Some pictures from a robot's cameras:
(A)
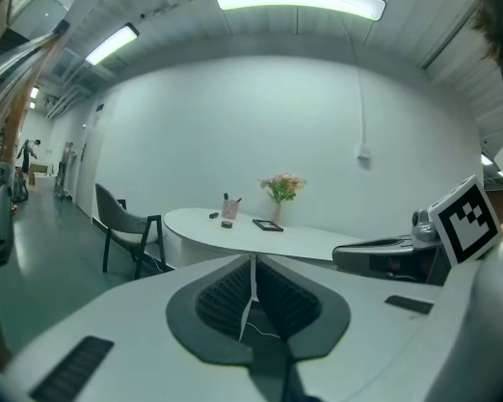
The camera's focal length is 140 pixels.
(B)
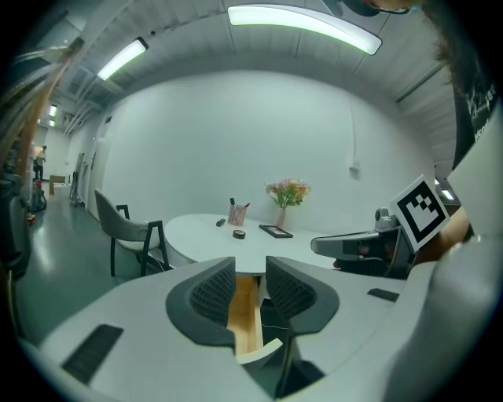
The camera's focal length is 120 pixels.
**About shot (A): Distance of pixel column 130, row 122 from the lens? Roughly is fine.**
~1403 mm

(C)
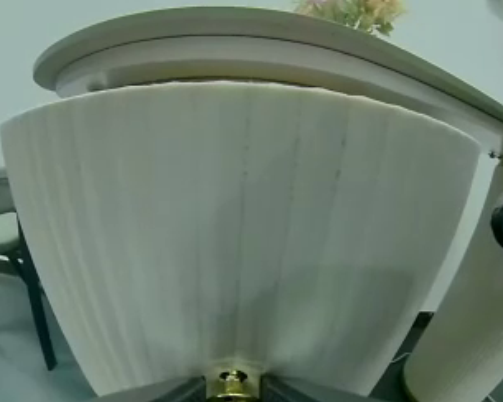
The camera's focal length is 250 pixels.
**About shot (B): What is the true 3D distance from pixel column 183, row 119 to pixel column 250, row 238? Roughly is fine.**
~1281 mm

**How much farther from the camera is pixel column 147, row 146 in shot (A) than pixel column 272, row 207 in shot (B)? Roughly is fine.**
437 mm

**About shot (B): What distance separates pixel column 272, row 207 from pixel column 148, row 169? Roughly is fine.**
~1314 mm

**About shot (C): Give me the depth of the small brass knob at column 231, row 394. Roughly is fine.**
~83 mm

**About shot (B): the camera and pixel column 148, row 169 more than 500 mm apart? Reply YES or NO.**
YES

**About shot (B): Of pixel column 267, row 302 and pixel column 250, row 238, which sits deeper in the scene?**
Pixel column 267, row 302

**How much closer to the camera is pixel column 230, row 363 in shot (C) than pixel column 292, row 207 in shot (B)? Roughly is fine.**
765 mm

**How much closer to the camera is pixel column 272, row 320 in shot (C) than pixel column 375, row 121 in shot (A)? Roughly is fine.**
754 mm

